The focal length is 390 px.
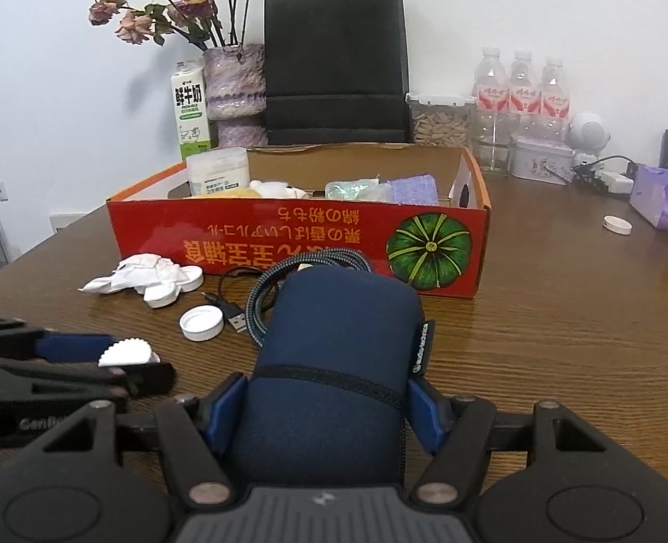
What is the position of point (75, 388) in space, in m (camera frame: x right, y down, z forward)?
(-0.100, 0.044, 0.120)

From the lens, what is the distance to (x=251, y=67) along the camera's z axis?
646 mm

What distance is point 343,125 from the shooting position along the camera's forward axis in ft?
2.123

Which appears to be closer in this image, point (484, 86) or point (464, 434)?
point (464, 434)

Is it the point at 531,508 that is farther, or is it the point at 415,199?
the point at 415,199

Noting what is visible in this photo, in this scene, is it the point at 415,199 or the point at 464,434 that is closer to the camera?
the point at 464,434

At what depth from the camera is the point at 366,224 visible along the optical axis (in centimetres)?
26.3

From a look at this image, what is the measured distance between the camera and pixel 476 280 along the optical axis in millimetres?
265

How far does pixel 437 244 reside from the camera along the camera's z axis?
0.257m

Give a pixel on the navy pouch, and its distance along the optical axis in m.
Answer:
(335, 360), 0.125 m

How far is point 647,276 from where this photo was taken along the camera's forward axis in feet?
0.952

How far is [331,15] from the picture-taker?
0.565 metres

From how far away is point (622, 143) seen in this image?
593mm

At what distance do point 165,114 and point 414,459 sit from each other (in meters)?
0.954

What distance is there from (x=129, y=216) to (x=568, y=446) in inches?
13.78

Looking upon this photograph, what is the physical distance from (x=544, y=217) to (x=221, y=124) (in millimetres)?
605

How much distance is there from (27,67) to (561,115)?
1545 millimetres

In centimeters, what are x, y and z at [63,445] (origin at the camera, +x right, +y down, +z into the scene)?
(-6.0, 3.8, 6.3)
